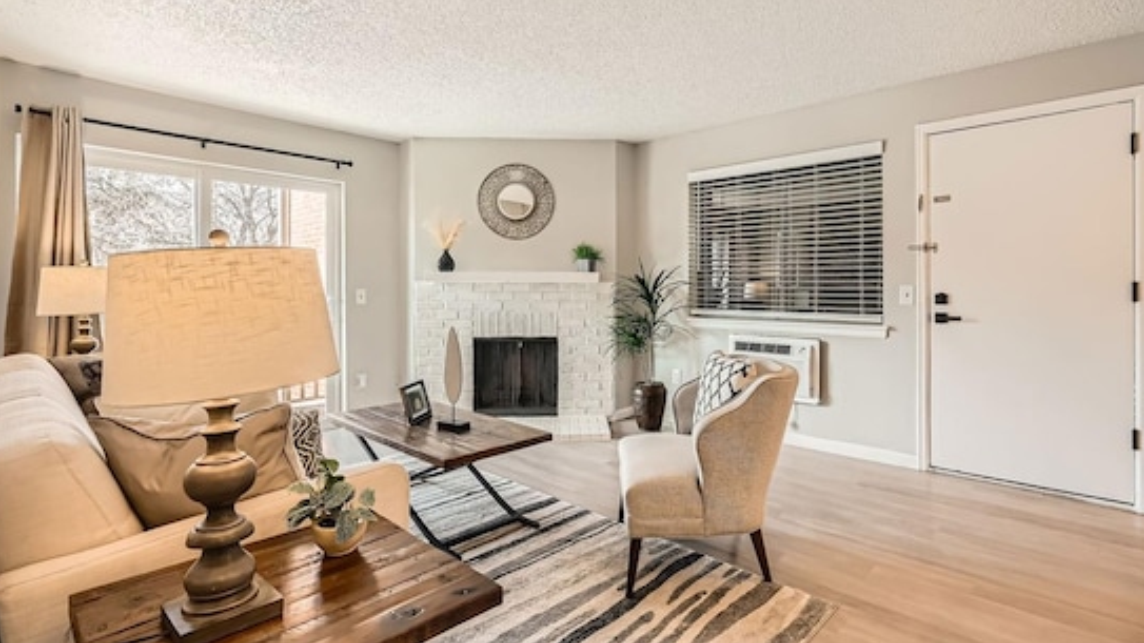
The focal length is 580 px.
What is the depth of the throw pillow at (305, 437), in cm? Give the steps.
Opposite edges: (303, 407), (311, 476)
Physical size ≈ 22.8 cm
Size in the image = √((311 − 303)² + (476 − 407)²) = 69 px
Depth = focal length × physical size / size in the image = 580 × 22.8 / 69 = 191.7 cm
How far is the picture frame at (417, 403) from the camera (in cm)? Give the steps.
Opposite edges: (410, 382), (422, 426)
Physical size ≈ 23.0 cm
Size in the image = √((422 − 410)² + (426 − 382)²) = 46 px
Depth = focal length × physical size / size in the image = 580 × 23.0 / 46 = 290.0 cm
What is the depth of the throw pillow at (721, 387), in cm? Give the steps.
Opposite edges: (747, 357), (694, 422)
Physical size ≈ 37.9 cm
Size in the image = √((747 − 694)² + (422 − 357)²) = 84 px
Depth = focal length × physical size / size in the image = 580 × 37.9 / 84 = 261.7 cm
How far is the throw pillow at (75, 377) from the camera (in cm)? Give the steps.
Opposite edges: (49, 361), (101, 361)
Physical size ≈ 24.4 cm
Size in the image = 101 − 49 = 52 px
Depth = focal length × physical size / size in the image = 580 × 24.4 / 52 = 272.2 cm
